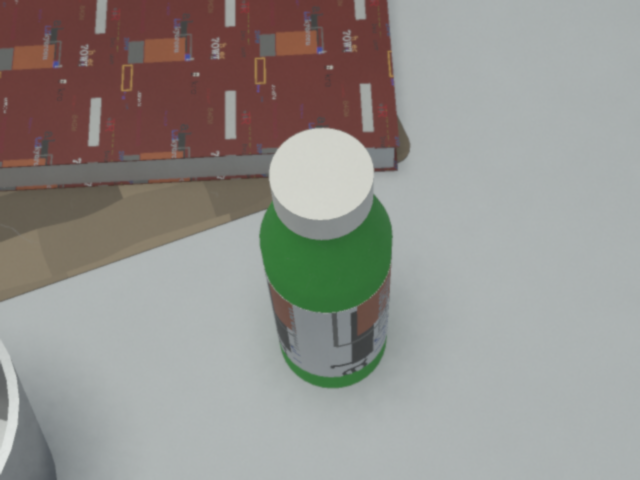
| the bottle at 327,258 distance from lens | 0.323 m |
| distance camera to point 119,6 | 0.477 m |
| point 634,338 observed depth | 0.425 m |
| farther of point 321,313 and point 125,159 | Point 125,159 |
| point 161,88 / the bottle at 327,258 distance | 0.167 m |
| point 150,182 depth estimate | 0.461 m |
